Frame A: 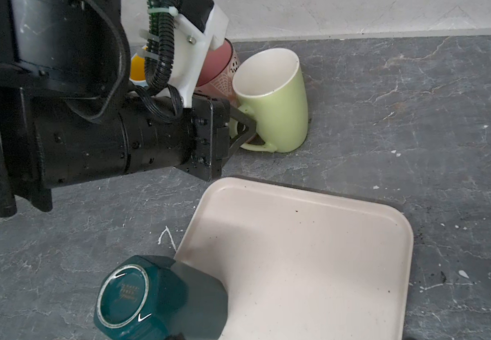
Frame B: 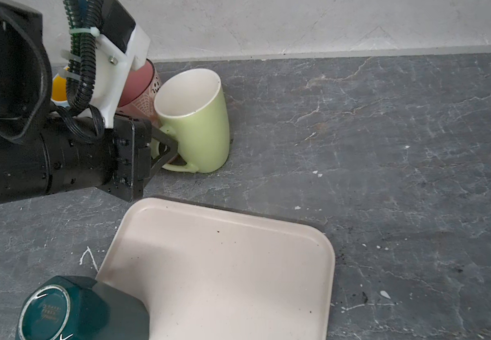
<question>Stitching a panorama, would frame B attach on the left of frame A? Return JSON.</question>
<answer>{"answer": "no"}</answer>
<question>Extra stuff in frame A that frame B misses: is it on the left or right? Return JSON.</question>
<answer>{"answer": "left"}</answer>
